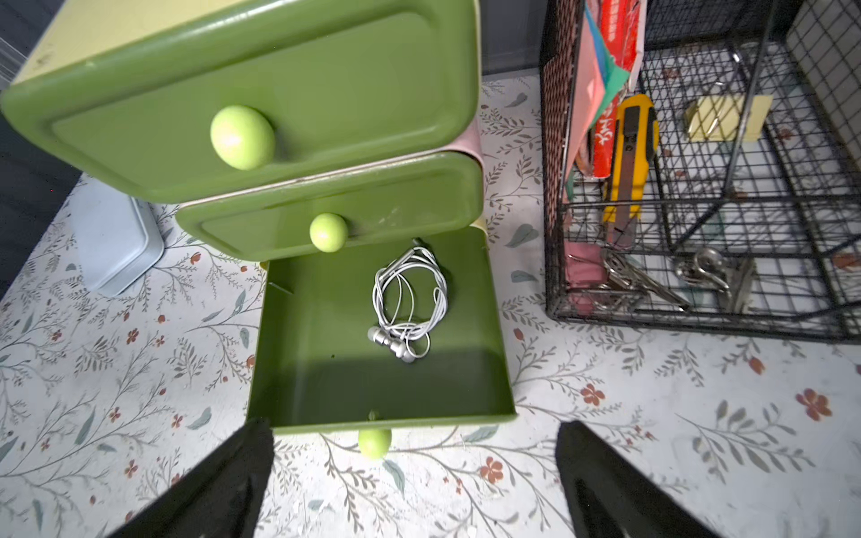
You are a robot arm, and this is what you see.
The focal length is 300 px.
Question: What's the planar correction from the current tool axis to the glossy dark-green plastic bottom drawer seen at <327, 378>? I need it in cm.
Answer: Left 8.2 centimeters, down 11.8 centimeters.

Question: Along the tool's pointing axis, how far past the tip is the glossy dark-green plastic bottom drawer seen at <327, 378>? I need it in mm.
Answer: About 136 millimeters.

